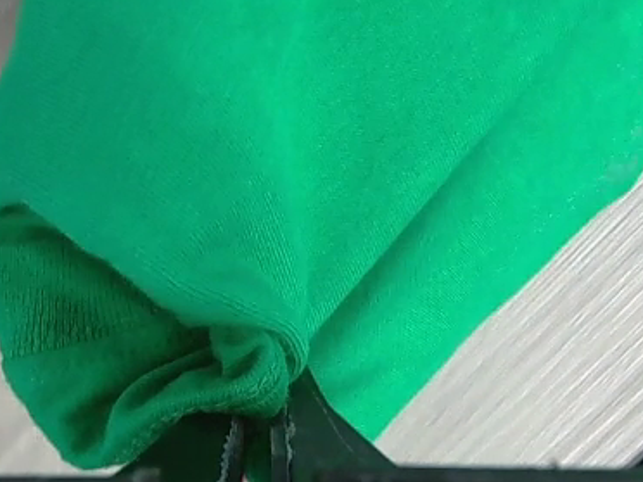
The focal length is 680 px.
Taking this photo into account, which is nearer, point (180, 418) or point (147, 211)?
point (180, 418)

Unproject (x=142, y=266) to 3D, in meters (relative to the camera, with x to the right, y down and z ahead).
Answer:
(-0.032, 0.005, 0.120)

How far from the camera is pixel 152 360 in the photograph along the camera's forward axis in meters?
0.127

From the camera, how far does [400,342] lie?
7.16 inches

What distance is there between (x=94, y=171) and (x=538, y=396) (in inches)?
9.31

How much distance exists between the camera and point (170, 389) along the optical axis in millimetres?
115

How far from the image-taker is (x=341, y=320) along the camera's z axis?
0.171 metres

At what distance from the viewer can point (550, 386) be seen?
0.981 feet

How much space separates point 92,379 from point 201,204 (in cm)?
3.9

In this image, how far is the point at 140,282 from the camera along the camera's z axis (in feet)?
0.397

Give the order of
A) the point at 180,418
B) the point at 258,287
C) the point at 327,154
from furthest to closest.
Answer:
the point at 327,154, the point at 258,287, the point at 180,418

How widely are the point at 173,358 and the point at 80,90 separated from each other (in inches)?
2.11

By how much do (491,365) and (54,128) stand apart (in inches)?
8.45

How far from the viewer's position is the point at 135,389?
120 mm

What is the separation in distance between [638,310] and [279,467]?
258 millimetres

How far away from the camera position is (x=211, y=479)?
76mm

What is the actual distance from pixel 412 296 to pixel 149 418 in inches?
3.54

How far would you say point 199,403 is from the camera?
10.5cm

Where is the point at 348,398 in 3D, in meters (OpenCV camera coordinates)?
(0.007, 0.041, 0.178)

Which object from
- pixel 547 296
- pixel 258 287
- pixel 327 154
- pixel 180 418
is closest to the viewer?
pixel 180 418

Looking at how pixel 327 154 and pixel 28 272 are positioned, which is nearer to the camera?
pixel 28 272

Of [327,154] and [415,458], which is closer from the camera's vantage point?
[327,154]

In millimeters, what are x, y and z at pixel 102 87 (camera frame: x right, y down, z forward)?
(-41, -29, 127)
